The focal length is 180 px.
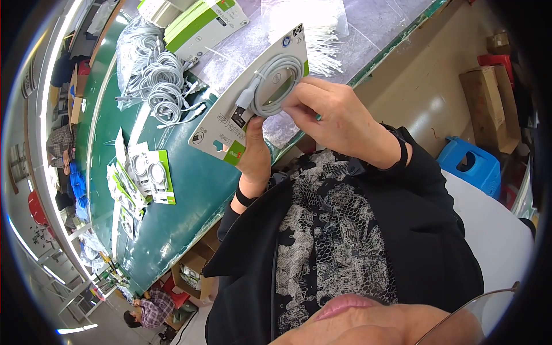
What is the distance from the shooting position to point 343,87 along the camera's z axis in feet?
0.53

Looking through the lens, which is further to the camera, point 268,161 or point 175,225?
point 175,225

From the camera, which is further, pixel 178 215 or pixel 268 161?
pixel 178 215

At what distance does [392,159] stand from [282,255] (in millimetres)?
192

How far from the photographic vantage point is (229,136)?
0.20 meters

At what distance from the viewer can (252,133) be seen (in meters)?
0.22

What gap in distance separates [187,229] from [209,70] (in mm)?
490

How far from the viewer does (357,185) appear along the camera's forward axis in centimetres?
24.7

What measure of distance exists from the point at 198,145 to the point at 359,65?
0.35 meters

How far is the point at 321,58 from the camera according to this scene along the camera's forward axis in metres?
0.30

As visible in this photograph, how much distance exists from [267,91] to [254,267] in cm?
21.9

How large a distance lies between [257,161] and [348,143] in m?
0.13

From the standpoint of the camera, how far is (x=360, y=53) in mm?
288

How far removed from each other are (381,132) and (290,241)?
0.18 m

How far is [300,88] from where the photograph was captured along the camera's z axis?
16.6 centimetres

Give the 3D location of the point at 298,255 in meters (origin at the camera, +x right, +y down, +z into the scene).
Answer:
(0.029, 0.106, 0.197)

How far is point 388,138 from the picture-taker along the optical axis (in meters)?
0.19

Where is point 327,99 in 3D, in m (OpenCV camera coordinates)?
(0.051, -0.066, 0.154)

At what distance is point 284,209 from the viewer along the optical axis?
293 millimetres

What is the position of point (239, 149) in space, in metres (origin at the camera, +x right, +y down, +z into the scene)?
(-0.047, -0.025, 0.232)
